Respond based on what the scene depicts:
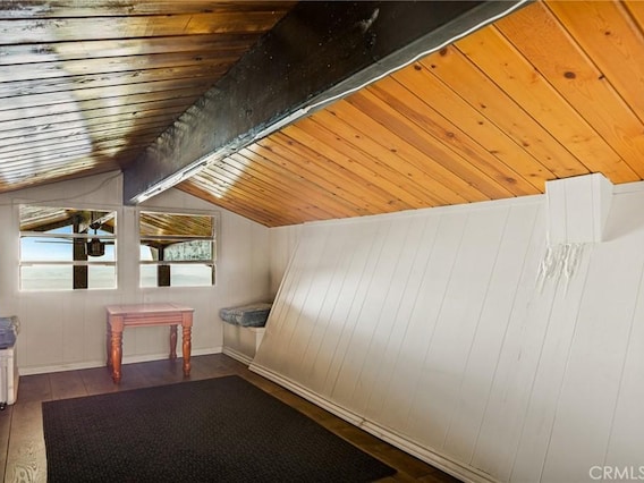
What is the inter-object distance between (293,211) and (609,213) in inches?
127

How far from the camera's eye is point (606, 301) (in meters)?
2.47

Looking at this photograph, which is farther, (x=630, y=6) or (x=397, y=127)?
(x=397, y=127)

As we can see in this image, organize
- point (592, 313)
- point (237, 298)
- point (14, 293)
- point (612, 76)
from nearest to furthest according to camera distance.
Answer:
point (612, 76), point (592, 313), point (14, 293), point (237, 298)

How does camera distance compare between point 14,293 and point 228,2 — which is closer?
point 228,2

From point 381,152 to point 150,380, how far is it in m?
3.36

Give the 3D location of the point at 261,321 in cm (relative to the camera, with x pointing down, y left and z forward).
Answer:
(93, 71, 536)

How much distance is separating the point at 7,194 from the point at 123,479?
11.6 ft

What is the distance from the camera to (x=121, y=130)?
3238mm

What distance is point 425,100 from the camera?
2243 millimetres

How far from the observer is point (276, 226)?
614 centimetres

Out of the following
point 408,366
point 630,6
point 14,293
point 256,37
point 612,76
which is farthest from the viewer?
point 14,293

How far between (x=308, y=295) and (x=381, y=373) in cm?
150

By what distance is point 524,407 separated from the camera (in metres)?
2.60

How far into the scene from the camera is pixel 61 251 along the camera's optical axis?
5104 millimetres

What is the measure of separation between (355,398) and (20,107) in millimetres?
2952

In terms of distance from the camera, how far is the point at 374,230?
428 centimetres

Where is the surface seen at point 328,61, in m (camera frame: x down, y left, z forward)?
(-0.64, -0.02, 1.66)

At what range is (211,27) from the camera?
181cm

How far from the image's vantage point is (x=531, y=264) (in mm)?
2865

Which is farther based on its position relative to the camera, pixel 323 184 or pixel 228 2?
pixel 323 184

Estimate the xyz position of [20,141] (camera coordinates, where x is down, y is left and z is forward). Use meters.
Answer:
(-0.60, 1.80, 2.74)

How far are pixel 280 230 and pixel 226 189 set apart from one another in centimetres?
116
